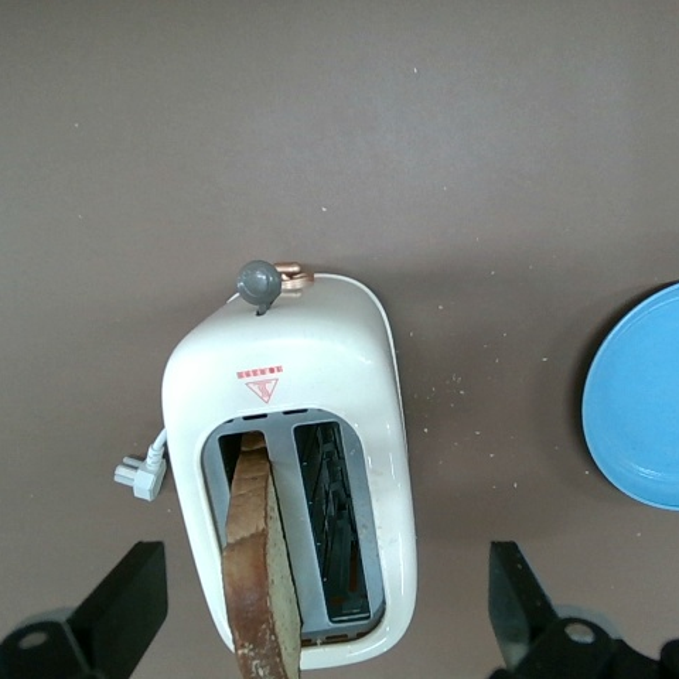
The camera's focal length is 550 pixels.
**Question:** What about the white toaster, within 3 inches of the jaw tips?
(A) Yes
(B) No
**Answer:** (B)

